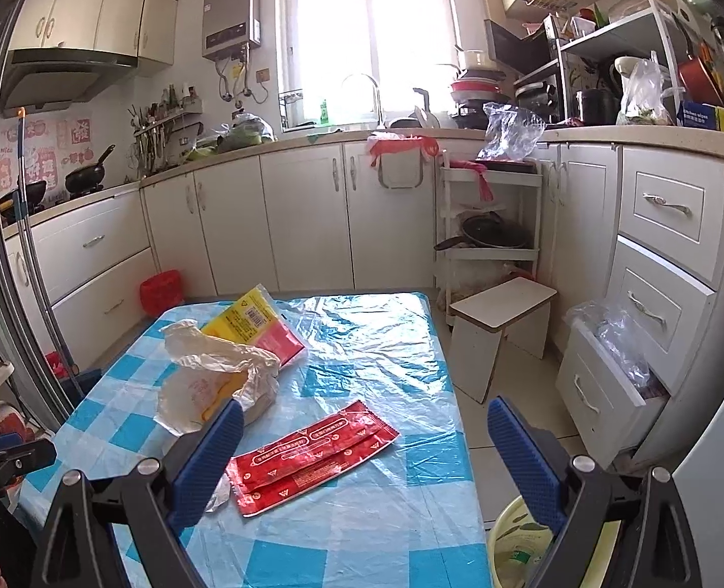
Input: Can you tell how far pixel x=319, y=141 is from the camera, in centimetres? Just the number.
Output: 117.6
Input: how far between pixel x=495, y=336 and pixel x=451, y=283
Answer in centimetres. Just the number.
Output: 42.4
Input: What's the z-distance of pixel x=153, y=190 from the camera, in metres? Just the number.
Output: 1.308
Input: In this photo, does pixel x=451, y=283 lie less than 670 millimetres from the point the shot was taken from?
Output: No
